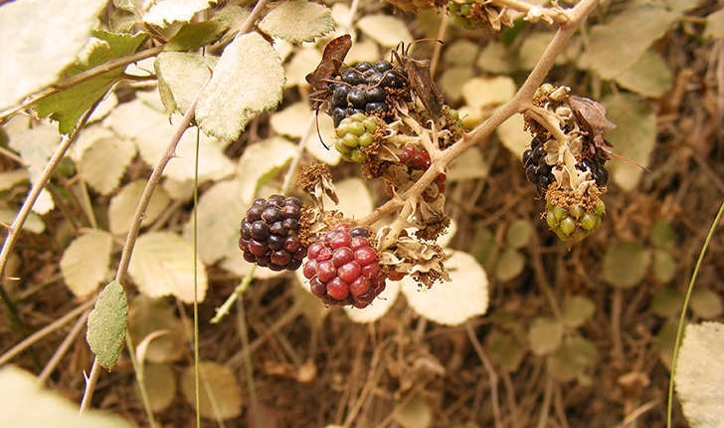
To pick up the sunlit leaf at (x=241, y=87), how wide is it across? About 13 mm.
What's the range from the camera to the sunlit leaf at (x=241, y=87)? About 170 mm.
Need depth of the green leaf at (x=90, y=87) from the camera. About 187 mm.
Estimate the unripe red blackberry at (x=344, y=267)'s real width, not how big it looks in the image. About 15 mm.
